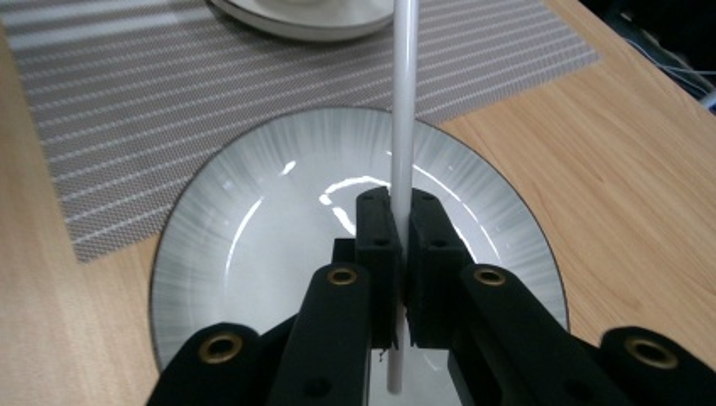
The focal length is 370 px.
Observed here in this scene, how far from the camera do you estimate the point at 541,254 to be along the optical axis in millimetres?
181

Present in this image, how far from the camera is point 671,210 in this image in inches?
10.69

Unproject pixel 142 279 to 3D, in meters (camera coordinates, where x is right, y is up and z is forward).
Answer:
(-0.101, -0.036, 0.171)

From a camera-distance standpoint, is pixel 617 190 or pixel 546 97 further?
pixel 546 97

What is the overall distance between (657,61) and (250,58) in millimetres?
2008

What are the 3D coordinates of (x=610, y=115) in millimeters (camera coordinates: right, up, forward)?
(218, 74, 314)

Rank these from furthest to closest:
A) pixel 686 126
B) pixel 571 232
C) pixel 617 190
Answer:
1. pixel 686 126
2. pixel 617 190
3. pixel 571 232

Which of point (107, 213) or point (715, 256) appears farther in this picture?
point (715, 256)

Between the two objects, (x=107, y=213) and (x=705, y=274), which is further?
(x=705, y=274)

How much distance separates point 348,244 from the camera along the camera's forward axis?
92mm

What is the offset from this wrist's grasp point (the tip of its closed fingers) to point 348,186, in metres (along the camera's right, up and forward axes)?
(-0.014, 0.015, 0.092)

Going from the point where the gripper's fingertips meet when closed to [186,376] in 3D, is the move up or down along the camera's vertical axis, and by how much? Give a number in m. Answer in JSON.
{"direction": "down", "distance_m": 0.018}

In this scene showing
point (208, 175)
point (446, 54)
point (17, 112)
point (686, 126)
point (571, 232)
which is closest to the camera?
point (208, 175)

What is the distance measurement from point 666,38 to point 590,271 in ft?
6.761

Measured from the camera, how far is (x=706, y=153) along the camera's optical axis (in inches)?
12.47

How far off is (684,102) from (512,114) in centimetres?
20.5

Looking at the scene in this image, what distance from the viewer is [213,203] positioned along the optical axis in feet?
0.545

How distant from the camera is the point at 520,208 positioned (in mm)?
191

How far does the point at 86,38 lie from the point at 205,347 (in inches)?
10.49

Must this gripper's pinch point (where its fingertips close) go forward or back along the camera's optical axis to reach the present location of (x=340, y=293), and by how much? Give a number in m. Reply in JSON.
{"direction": "back", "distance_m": 0.046}

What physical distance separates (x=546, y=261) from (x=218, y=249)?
0.510ft

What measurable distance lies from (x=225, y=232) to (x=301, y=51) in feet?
0.529

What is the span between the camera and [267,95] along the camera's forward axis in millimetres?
243

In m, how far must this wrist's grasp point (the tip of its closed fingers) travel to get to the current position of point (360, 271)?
0.041

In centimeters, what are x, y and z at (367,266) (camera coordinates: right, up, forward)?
(0.2, -1.4, 7.8)

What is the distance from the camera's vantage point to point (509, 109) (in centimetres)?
28.9

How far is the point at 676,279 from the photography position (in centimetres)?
24.0
